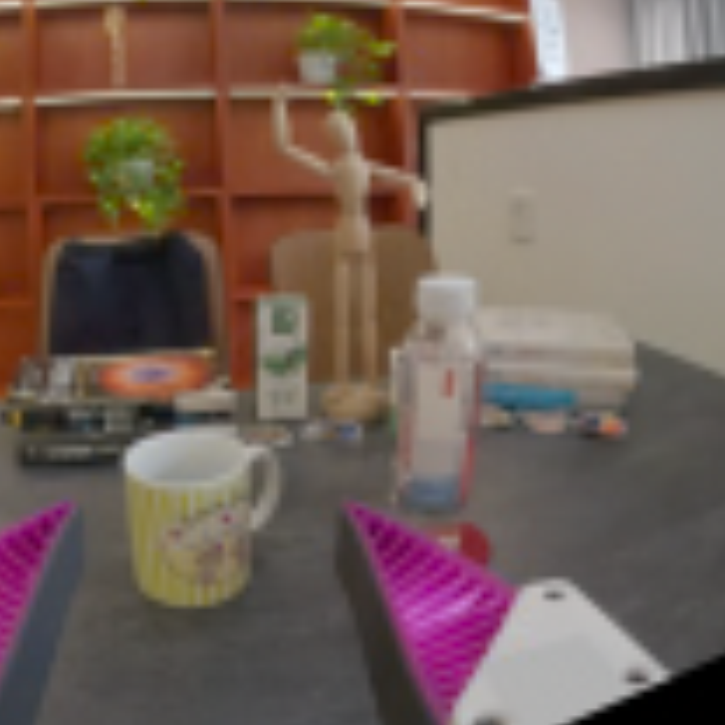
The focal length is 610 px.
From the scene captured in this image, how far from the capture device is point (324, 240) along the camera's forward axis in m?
1.27

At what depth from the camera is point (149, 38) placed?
2.25m

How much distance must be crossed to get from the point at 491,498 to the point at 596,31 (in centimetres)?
314.0

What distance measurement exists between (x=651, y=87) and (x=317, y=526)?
2.658ft

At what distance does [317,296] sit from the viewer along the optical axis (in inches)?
49.79

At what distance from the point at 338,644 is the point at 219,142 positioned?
2.34 m

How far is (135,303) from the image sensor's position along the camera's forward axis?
114.6 cm

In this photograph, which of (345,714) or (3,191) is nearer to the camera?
(345,714)

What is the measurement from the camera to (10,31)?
79.96 inches

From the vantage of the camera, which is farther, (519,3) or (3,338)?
(519,3)

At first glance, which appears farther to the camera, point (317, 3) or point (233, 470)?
point (317, 3)

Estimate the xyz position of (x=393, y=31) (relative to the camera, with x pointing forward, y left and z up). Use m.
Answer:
(2.480, -0.210, 1.468)

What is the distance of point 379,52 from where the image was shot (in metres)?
2.35

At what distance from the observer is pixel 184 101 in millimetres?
2371

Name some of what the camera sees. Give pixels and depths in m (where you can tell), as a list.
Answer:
- clear plastic bottle (442, 400)
- grey table (714, 491)
- dark chair (128, 303): 1.144 m
- mug (198, 519): 0.339 m

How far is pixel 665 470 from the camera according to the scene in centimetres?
53.7

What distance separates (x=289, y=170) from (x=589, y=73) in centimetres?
170.9

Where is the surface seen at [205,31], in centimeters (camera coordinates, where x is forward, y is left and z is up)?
(232.9, 63.7, 145.0)
